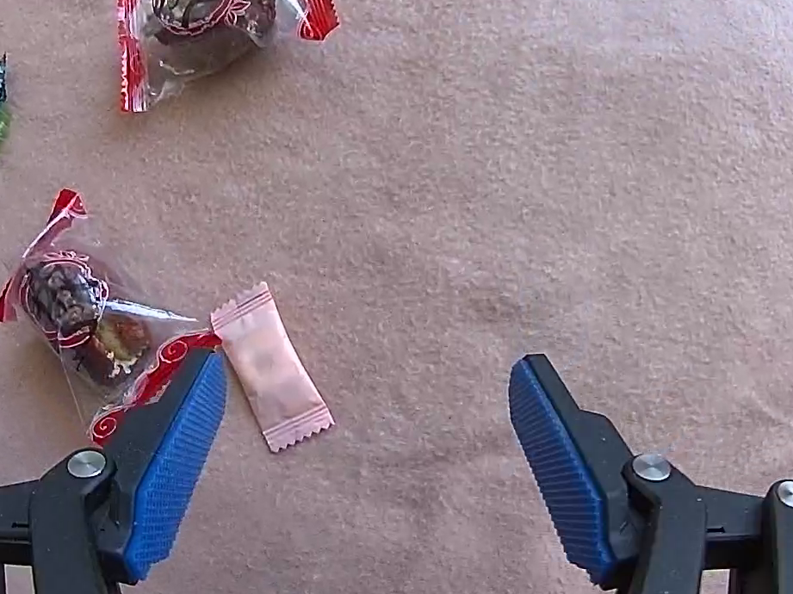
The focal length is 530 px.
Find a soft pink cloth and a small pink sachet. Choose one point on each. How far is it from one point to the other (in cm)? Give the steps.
Soft pink cloth: pixel (571, 133), depth ≈ 16.4 cm
Small pink sachet: pixel (288, 409), depth ≈ 14.9 cm
Offset across the image ≈ 12.4 cm
Depth offset = 16.4 - 14.9 = 1.5 cm
Straight-line distance = √(offset across the image² + depth offset²) = √(12.4² + 1.5²) = 12.5 cm
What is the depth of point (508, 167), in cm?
16.3
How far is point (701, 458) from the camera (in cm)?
12.9
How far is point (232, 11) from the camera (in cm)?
16.0
